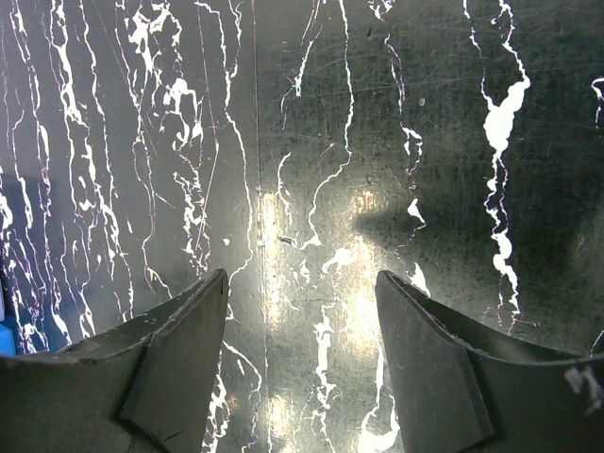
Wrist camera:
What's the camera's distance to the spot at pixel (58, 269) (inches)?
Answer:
Around 14.4 inches.
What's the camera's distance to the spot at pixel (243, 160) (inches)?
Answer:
Around 8.8 inches.
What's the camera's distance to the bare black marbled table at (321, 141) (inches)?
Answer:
Around 7.6 inches.
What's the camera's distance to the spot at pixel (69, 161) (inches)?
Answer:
Around 12.6 inches.
